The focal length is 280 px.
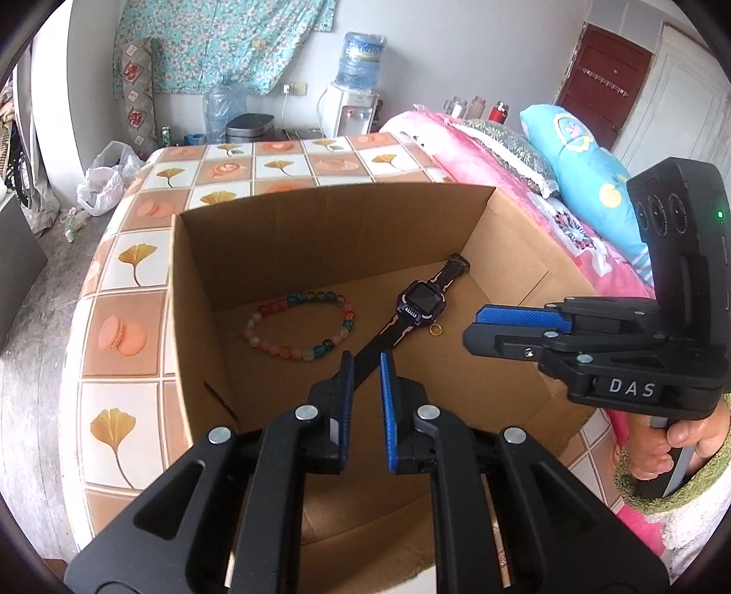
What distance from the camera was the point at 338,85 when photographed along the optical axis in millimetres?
1390

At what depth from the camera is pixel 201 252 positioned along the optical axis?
177mm

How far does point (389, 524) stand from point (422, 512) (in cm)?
2.7

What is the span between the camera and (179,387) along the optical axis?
86mm

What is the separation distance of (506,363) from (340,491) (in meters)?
0.204

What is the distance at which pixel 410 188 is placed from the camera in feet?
0.741

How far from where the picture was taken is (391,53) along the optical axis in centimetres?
137.8

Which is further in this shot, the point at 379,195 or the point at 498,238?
the point at 498,238

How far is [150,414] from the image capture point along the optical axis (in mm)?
158

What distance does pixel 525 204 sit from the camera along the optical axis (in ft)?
1.366

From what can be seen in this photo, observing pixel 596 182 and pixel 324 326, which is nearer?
pixel 324 326

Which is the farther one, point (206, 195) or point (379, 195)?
point (206, 195)

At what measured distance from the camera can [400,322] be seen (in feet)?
0.854

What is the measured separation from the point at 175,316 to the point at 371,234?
181 mm

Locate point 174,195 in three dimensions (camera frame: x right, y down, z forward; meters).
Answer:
(-0.280, -0.138, 0.320)

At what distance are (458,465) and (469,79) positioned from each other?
2.462 metres

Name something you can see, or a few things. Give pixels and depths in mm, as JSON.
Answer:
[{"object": "tiled tabletop", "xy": [137, 256], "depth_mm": 241}]

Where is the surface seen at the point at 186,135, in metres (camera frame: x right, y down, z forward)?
(-1.177, -1.007, 1.331)
